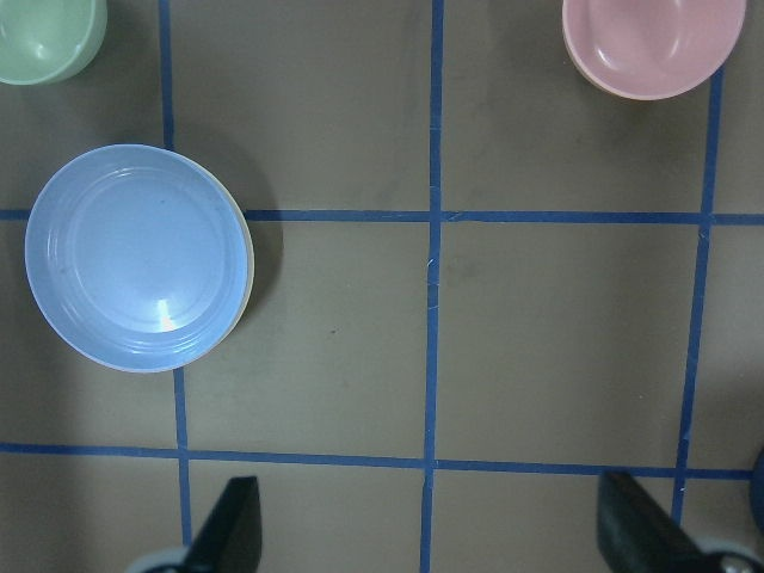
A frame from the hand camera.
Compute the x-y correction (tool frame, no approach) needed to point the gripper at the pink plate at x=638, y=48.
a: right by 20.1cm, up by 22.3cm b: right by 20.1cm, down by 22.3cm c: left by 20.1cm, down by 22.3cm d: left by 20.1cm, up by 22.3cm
a

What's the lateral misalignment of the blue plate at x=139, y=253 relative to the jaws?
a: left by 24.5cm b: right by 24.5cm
a

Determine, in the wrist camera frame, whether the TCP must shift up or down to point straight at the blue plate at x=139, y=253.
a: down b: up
b

